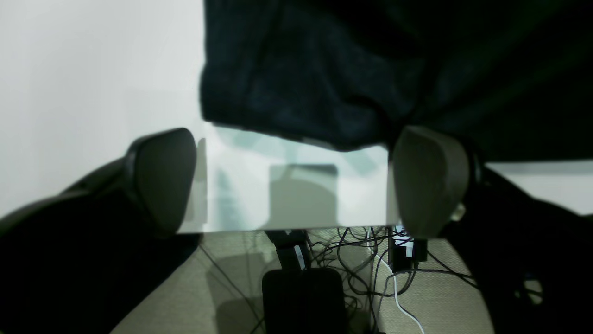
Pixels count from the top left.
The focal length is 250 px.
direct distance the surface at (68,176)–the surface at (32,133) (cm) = 3.2
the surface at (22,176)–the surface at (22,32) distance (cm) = 8.0
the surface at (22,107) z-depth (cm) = 13.7
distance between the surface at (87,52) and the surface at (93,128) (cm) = 3.9
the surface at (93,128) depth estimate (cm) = 13.4
